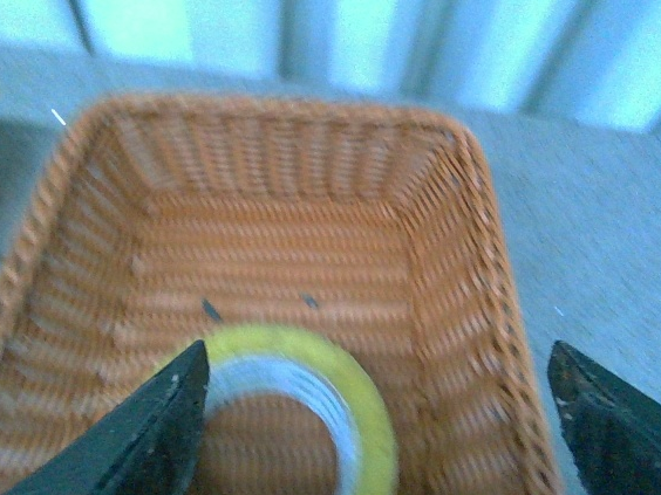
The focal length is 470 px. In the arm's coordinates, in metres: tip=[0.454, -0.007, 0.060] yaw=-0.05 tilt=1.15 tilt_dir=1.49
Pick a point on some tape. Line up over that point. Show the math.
Tape: pixel (254, 359)
Going straight down, the gripper lands at: (318, 478)
Offset right in the picture ≈ -0.036 m
Offset up in the picture ≈ 0.051 m
Picture right, in the arm's axes = (cos(yaw), sin(yaw)) = (cos(-0.05), sin(-0.05)) = (0.999, -0.050)
Picture up, in the arm's axes = (-sin(yaw), cos(yaw)) = (0.050, 0.999)
Move = offset right · picture right + offset up · picture up = -0.036 · (0.999, -0.050) + 0.051 · (0.050, 0.999) = (-0.033, 0.053) m
Target = tip + move = (0.454, -0.007) + (-0.033, 0.053) = (0.421, 0.046) m
Length of the move = √((-0.033)² + 0.053²) = 0.062 m
Lined up to begin with (within 0.02 m)? 0.062 ≥ 0.02, so no
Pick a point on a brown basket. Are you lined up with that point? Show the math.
Brown basket: pixel (250, 205)
Going straight down, the gripper lands at: (318, 478)
Offset right in the picture ≈ -0.050 m
Offset up in the picture ≈ 0.157 m
Picture right, in the arm's axes = (cos(yaw), sin(yaw)) = (cos(-0.05), sin(-0.05)) = (0.999, -0.050)
Picture up, in the arm's axes = (-sin(yaw), cos(yaw)) = (0.050, 0.999)
Move = offset right · picture right + offset up · picture up = -0.050 · (0.999, -0.050) + 0.157 · (0.050, 0.999) = (-0.042, 0.159) m
Target = tip + move = (0.454, -0.007) + (-0.042, 0.159) = (0.412, 0.152) m
Length of the move = √((-0.042)² + 0.159²) = 0.164 m
Lined up (within 0.02 m)? 0.164 ≥ 0.02, so no
